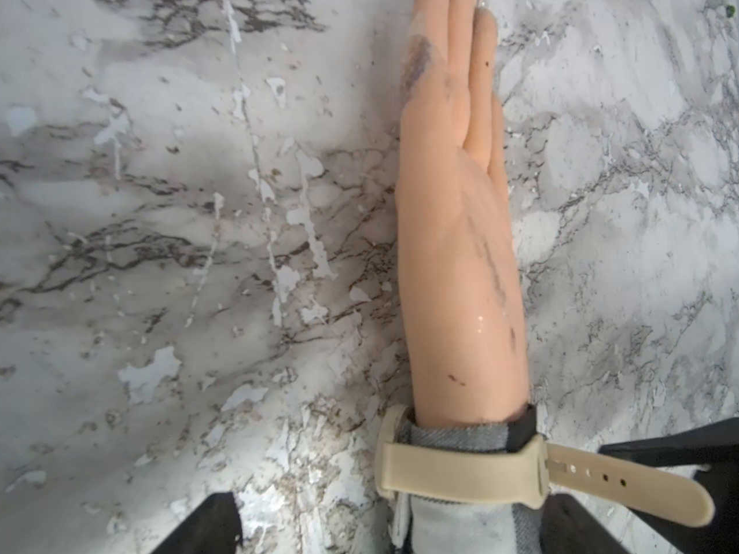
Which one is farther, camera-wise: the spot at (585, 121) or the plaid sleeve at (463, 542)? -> The spot at (585, 121).
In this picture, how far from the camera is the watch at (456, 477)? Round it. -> 12 centimetres.
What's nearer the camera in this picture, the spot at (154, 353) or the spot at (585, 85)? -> The spot at (154, 353).
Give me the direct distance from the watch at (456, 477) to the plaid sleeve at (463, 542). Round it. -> 2 centimetres.
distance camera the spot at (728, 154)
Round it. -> 42 centimetres.
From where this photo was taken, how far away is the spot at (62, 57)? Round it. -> 11 centimetres.
